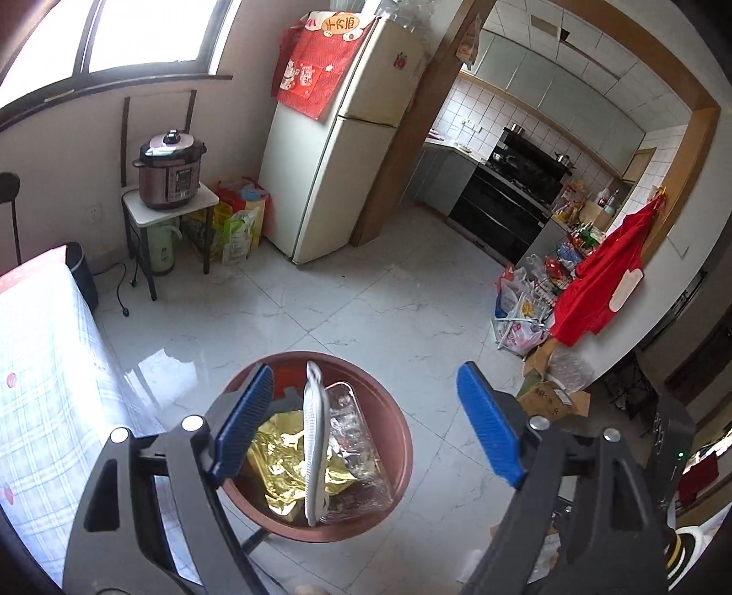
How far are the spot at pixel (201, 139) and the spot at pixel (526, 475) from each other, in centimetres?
~159.9 centimetres
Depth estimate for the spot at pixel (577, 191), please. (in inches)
~92.0 inches
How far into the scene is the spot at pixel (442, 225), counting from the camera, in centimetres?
~288.1 centimetres
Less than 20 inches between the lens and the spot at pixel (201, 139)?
No
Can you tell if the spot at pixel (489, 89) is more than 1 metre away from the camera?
Yes
